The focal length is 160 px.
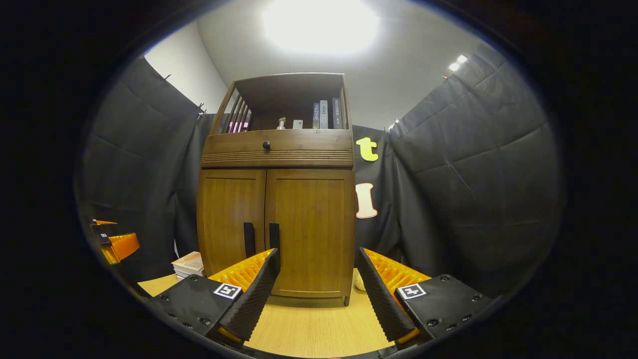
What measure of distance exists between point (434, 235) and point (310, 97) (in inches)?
45.79

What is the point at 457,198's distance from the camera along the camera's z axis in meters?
0.61

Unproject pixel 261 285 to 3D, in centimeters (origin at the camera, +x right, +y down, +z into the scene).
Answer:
(-4.4, 8.7, 9.2)

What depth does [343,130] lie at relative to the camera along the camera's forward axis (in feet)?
1.68

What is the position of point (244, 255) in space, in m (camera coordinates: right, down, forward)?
(-0.249, 0.271, 0.438)

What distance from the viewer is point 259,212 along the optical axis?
46.6 centimetres

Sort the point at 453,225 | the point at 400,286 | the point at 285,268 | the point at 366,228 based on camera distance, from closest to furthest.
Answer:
the point at 400,286 → the point at 285,268 → the point at 453,225 → the point at 366,228

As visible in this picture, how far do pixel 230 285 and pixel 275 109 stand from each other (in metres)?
1.00

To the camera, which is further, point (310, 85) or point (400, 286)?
point (310, 85)

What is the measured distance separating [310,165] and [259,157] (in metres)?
0.17

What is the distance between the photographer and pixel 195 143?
97.8 centimetres

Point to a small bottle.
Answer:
[281,122]

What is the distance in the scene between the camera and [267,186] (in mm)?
481

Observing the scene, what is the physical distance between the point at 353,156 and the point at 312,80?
0.52m

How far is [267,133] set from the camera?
20.01 inches

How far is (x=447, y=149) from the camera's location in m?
0.66

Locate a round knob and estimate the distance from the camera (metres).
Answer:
[266,145], 0.485 metres

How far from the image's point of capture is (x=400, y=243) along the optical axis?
3.224 ft

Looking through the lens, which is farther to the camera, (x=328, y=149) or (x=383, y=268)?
(x=328, y=149)
